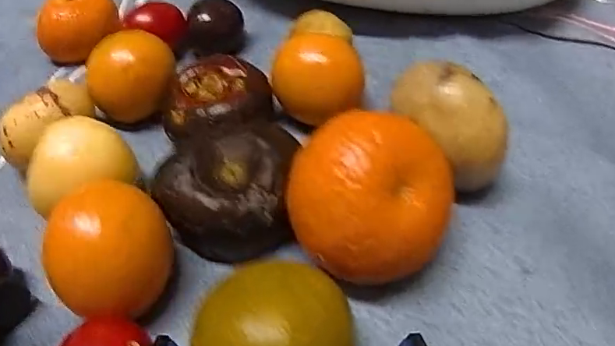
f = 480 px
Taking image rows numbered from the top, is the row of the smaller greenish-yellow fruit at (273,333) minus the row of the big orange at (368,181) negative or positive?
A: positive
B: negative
A

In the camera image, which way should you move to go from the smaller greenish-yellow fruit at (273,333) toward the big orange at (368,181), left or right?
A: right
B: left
A

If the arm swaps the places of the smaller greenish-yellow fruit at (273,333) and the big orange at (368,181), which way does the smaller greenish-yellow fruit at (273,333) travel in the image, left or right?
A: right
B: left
A

